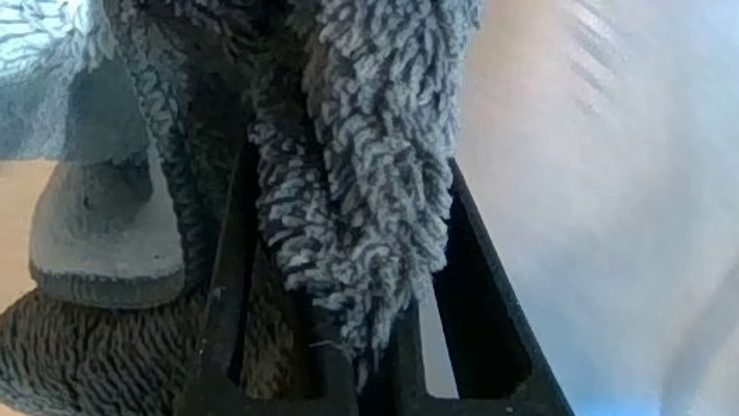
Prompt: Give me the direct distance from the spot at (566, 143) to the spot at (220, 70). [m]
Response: 0.522 m

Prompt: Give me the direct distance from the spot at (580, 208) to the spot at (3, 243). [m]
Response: 0.419 m

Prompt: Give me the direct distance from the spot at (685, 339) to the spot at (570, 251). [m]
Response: 0.216 m

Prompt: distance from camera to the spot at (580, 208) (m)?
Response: 0.650 m

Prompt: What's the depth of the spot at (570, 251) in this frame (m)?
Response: 0.659 m

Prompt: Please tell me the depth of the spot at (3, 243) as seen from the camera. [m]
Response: 0.348 m

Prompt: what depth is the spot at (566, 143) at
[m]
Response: 0.612 m

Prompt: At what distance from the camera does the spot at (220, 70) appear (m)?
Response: 0.112 m

